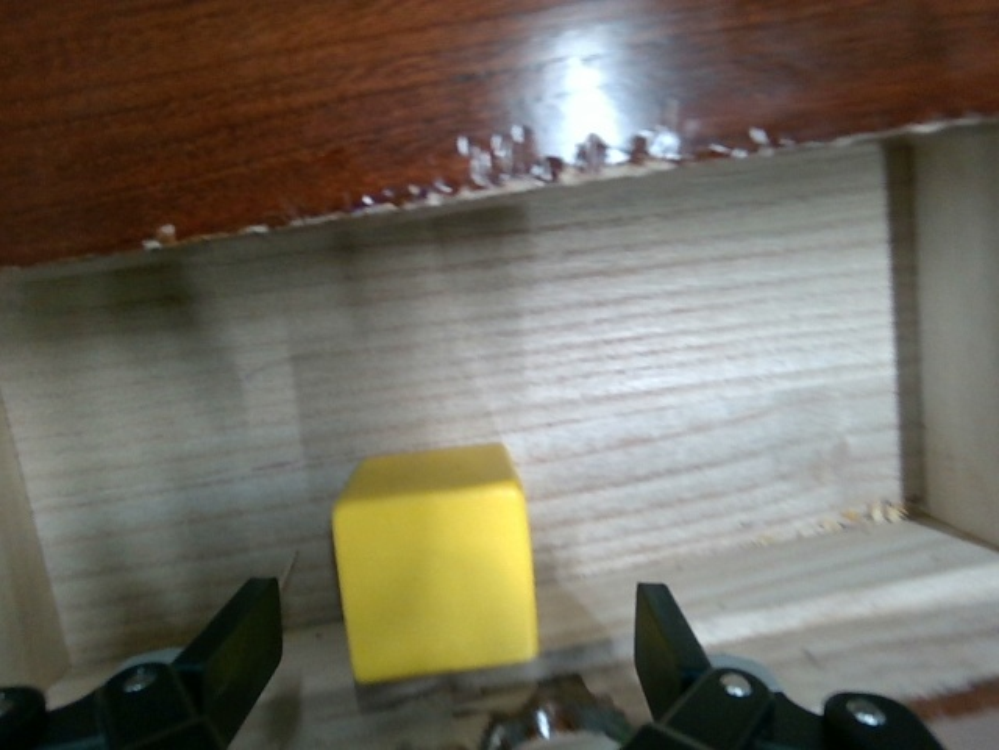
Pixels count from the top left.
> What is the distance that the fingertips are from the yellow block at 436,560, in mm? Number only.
21
